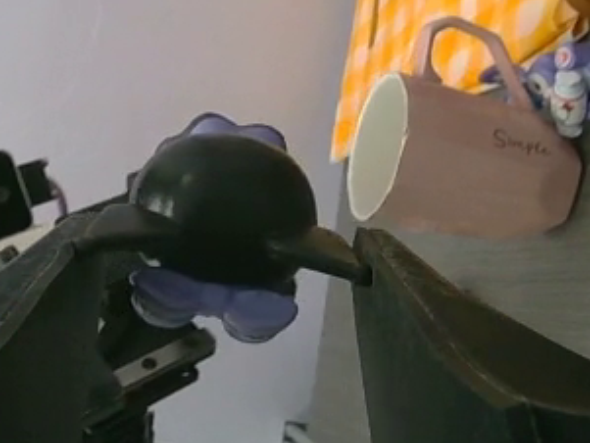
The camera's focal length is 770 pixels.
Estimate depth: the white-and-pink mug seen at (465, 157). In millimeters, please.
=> 394 mm
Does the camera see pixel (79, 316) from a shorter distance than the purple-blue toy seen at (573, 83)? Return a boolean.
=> True
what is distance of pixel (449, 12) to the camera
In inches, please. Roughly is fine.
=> 24 in
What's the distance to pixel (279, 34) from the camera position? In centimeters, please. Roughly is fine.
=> 90 cm
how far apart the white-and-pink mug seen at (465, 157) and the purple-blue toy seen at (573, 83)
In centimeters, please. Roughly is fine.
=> 7 cm
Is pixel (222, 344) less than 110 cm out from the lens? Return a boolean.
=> True
